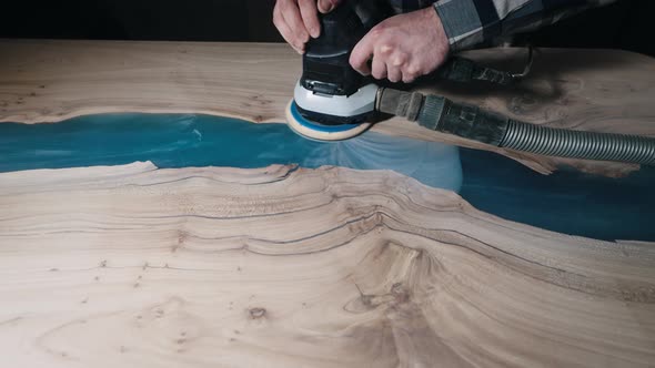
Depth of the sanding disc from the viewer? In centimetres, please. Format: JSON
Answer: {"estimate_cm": 92.0}
